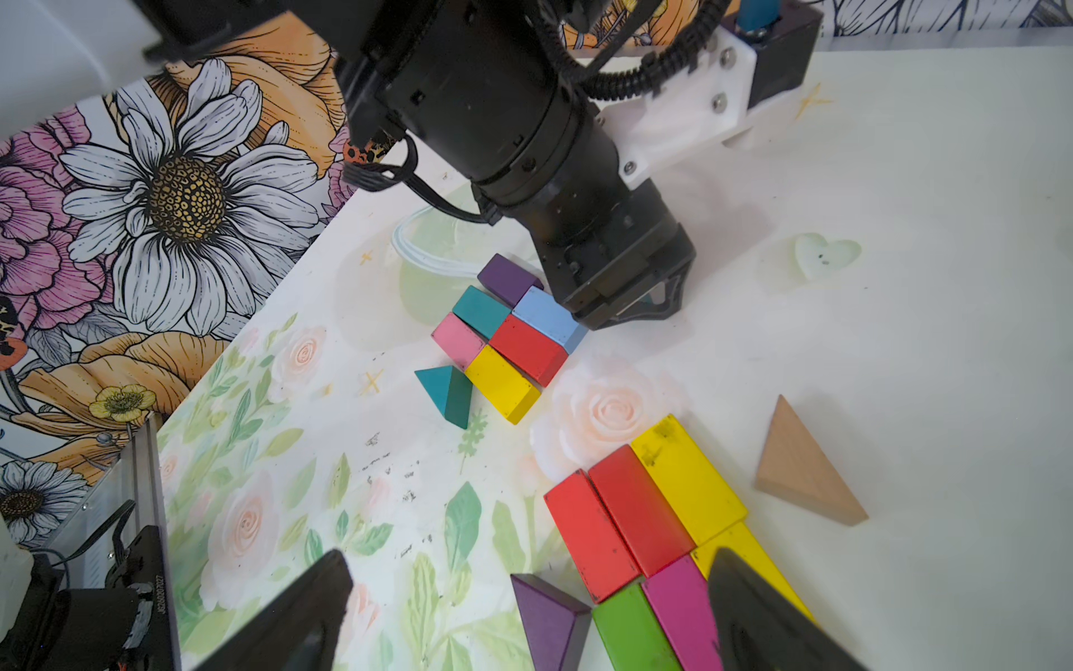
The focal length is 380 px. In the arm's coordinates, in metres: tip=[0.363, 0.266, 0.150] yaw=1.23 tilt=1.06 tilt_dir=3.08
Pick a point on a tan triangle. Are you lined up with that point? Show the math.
Tan triangle: at (799, 476)
Going straight down, the gripper lands at: (636, 577)
Gap right in the image ~ 0.080 m
Gap up in the image ~ 0.037 m
Image right, in the arm's axes = (cos(yaw), sin(yaw)) = (cos(1.23), sin(1.23)) = (0.334, 0.942)
Image up, in the arm's axes = (-sin(yaw), cos(yaw)) = (-0.942, 0.334)
Move = gap right * image right + gap up * image up = 0.080 * (0.334, 0.942) + 0.037 * (-0.942, 0.334) = (-0.008, 0.088) m
New position = tip + move = (0.363, 0.266) + (-0.008, 0.088) = (0.355, 0.354) m
Distance to move = sqrt((-0.008)**2 + 0.088**2) = 0.088 m
Lined up (within 0.02 m)? 0.088 >= 0.02, so no
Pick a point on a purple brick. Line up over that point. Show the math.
Purple brick: at (504, 278)
Going straight down, the gripper lands at: (636, 577)
Gap right in the image ~ -0.082 m
Gap up in the image ~ 0.208 m
Image right, in the arm's axes = (cos(yaw), sin(yaw)) = (cos(1.23), sin(1.23)) = (0.334, 0.942)
Image up, in the arm's axes = (-sin(yaw), cos(yaw)) = (-0.942, 0.334)
Move = gap right * image right + gap up * image up = -0.082 * (0.334, 0.942) + 0.208 * (-0.942, 0.334) = (-0.223, -0.008) m
New position = tip + move = (0.363, 0.266) + (-0.223, -0.008) = (0.140, 0.258) m
Distance to move = sqrt((-0.223)**2 + (-0.008)**2) = 0.223 m
Lined up before the move (within 0.02 m)? 0.223 >= 0.02, so no
